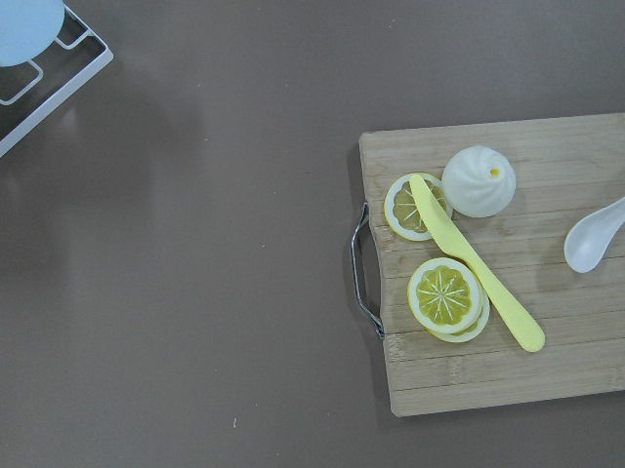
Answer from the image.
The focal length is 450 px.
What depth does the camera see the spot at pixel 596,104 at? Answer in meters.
It's about 0.426 m away.
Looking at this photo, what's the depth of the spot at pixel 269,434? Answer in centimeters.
The spot at pixel 269,434 sits about 36.3 cm away.
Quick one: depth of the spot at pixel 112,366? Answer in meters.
I'd estimate 0.366 m.
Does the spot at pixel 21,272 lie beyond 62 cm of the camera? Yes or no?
No.
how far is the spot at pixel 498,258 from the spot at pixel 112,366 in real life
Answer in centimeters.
I'd say 32.9 cm.
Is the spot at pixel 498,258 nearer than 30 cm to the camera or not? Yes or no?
No.
